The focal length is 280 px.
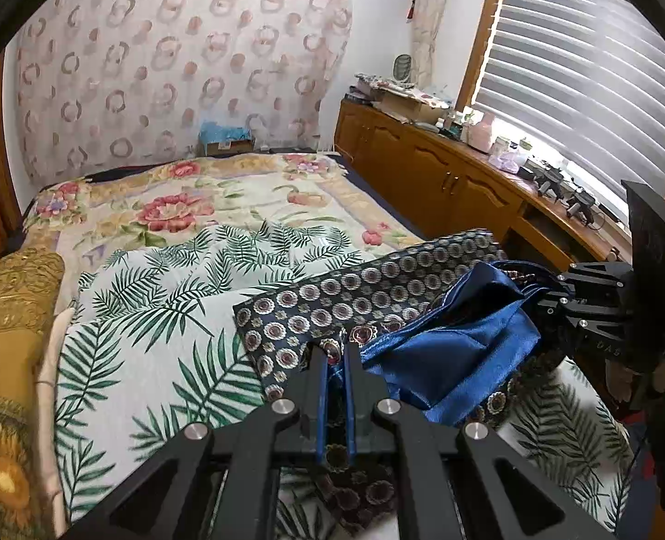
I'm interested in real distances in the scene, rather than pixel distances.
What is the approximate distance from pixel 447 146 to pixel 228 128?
1.289 m

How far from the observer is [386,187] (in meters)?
1.699

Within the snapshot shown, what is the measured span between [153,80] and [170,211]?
1106mm

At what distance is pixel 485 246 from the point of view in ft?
0.929

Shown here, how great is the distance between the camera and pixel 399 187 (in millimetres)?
1606

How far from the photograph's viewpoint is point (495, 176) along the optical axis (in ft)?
3.526

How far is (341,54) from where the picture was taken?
1.542 meters

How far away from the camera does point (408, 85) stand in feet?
5.226

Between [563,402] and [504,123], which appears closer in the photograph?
[563,402]

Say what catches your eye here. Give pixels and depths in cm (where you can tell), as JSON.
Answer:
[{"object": "wooden cabinet", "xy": [431, 166], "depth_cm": 136.5}, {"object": "dark blue scarf", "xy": [339, 294], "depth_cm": 23.8}, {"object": "floral quilt", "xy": [192, 202], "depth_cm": 83.3}, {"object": "mustard pillow", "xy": [8, 340]}]

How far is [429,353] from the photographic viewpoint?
0.375 ft

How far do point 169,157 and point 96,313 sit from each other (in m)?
1.460

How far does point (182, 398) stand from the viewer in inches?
6.45

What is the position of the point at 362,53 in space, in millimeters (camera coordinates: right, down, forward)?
(214, -1593, 1616)

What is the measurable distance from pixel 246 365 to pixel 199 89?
1.773 metres

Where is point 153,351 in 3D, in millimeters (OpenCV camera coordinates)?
(-141, 63, 183)

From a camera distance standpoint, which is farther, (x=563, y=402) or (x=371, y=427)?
(x=563, y=402)

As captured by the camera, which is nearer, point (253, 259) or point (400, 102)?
point (253, 259)
